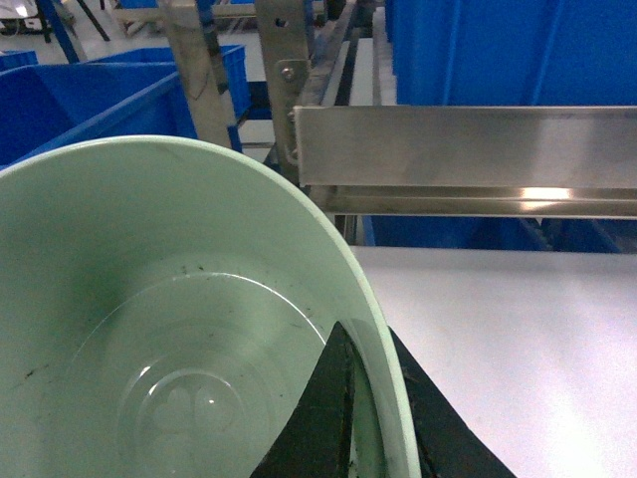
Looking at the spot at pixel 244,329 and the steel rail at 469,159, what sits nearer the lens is the spot at pixel 244,329.
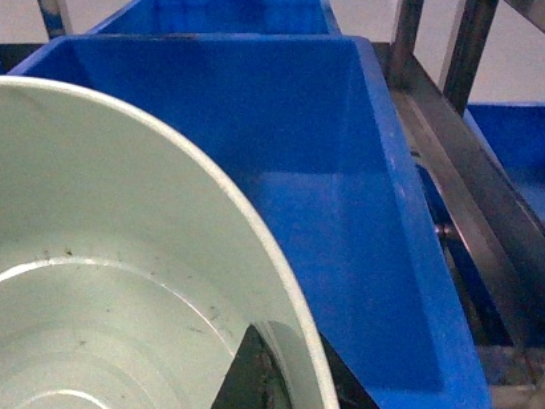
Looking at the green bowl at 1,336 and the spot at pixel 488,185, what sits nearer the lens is the green bowl at 1,336.
